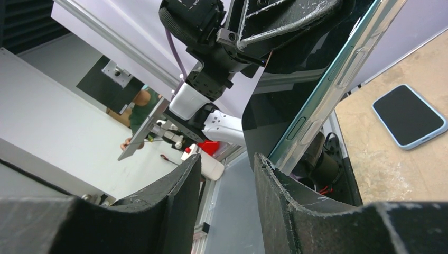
How far ahead of the fingertips is the blue case at pixel [427, 137], measured along the gripper's pointing direction (metres)? Number only. -> 0.162
Sideways adjustment for the blue case at pixel [427, 137] (metres)? Number only. Use signs: + is right. -> +0.327
From the fingertips, how far forward (along the gripper axis) is the phone at pixel [414, 123] (metres)? Number only. -> 0.200
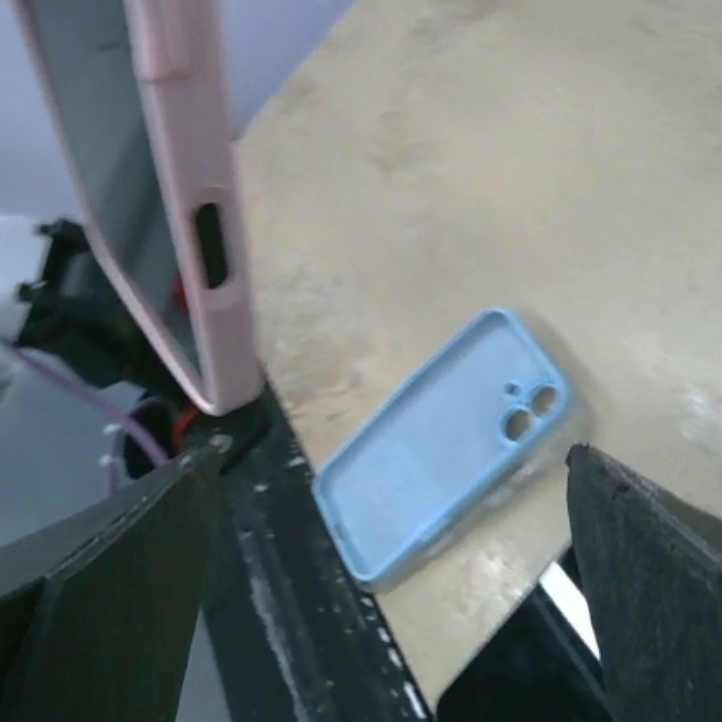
How far ahead of the fingertips is the pink case at pixel [183, 42], measured along the gripper's pointing direction (metres)? Number only. -> 0.018
Sideways adjustment for the light blue case at pixel [482, 404] (metres)? Number only. Use signs: + is right. -> +0.047
From the fingertips, how far forward (along the gripper axis) is the light blue case at pixel [482, 404] (metres)? Number only. -> 0.161
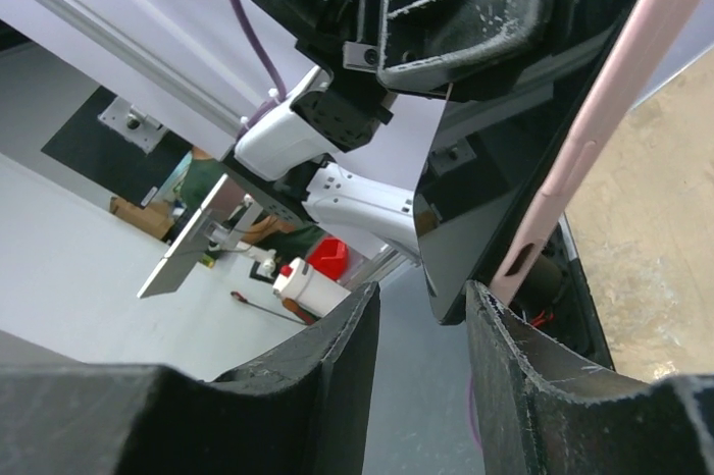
Sideways adjustment for the pink phone case at pixel [646, 54] (metres)? Number only. Count right as positive. -> +0.045
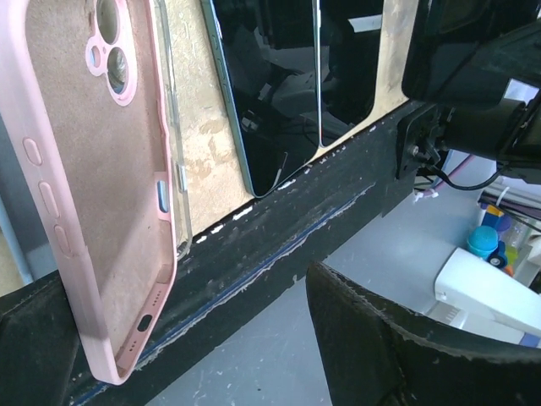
Sideways adjustment for the pink case at pixel [86, 127] (metres)? Number only. Positive means right. -> -0.031
